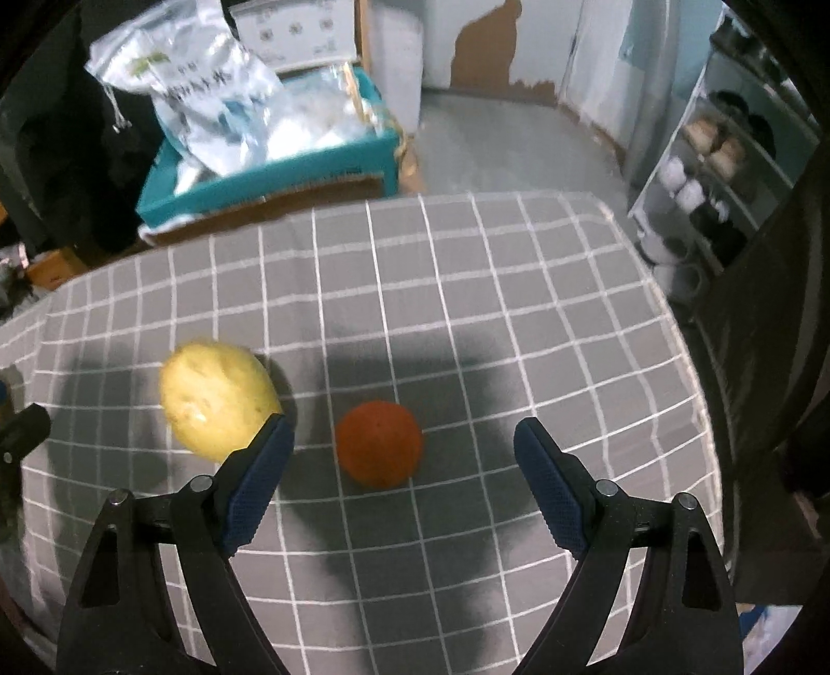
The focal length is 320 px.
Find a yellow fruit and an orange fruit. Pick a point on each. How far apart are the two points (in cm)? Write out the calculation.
Yellow fruit: pixel (218, 398), depth ~ 13.1 cm
Orange fruit: pixel (378, 442), depth ~ 14.2 cm
Difference across the image ~ 7.8 cm
Depth difference = 14.2 - 13.1 = 1.1 cm
Straight-line distance = sqrt(difference across the image**2 + depth difference**2) = sqrt(7.8**2 + 1.1**2) = 7.9 cm
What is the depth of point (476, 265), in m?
0.218
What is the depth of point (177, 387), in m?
0.129
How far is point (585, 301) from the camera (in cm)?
20.1
